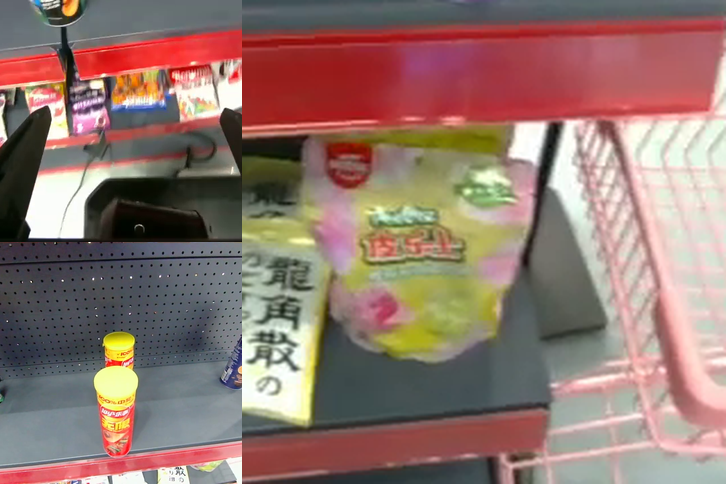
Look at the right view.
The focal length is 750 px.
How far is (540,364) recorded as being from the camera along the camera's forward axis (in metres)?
0.667

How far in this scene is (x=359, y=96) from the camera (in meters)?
0.289

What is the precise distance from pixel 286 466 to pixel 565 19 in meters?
0.486

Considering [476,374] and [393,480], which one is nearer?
[476,374]

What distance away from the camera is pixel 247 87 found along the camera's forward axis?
0.912ft

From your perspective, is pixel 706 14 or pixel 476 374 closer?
pixel 706 14

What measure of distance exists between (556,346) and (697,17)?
38.45 inches

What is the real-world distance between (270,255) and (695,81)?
0.457 metres

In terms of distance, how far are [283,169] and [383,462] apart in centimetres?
29.9

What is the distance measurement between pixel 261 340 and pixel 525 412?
0.759 feet

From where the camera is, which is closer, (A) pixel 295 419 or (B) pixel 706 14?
(B) pixel 706 14

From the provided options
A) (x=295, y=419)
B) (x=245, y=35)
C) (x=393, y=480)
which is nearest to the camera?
(x=245, y=35)

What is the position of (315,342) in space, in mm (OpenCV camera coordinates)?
(-145, 87, 637)

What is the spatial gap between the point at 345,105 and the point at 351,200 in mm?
266

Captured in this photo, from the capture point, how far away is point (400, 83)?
0.951 feet

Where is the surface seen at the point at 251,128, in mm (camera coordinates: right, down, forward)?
(-91, -44, 286)

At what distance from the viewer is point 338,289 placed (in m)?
0.610

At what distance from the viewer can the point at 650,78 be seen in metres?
0.313

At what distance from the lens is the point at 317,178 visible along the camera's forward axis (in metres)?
0.547

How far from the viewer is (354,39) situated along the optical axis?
27.8 cm

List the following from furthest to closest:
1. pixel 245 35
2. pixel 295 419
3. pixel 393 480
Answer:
pixel 393 480
pixel 295 419
pixel 245 35

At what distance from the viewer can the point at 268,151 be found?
0.735 metres

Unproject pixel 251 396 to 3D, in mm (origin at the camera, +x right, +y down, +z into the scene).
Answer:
(-189, 127, 602)
